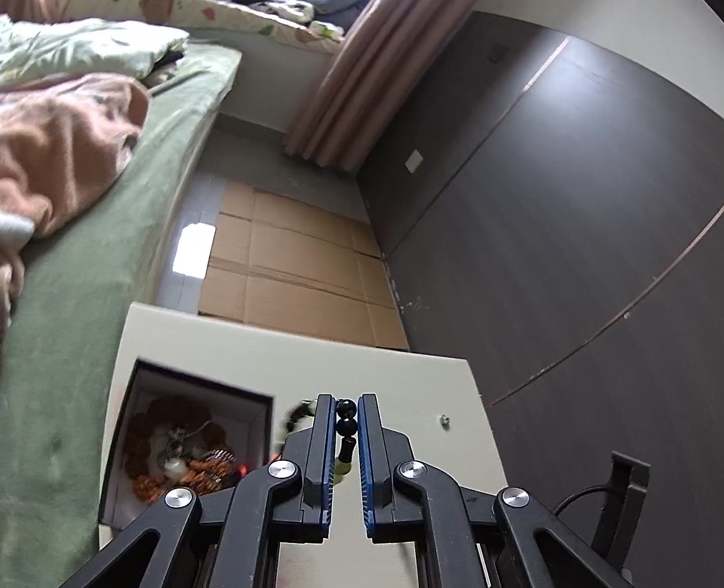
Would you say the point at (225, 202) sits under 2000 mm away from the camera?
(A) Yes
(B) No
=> (A) Yes
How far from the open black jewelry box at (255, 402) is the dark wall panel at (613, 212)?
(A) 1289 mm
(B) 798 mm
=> (B) 798 mm
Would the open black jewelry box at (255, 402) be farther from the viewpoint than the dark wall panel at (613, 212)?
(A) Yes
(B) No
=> (B) No
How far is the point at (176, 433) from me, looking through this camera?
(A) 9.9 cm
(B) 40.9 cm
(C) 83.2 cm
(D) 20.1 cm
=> (D) 20.1 cm
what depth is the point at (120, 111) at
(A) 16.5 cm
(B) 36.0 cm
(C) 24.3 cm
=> (B) 36.0 cm
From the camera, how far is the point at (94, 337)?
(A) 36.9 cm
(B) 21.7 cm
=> (B) 21.7 cm
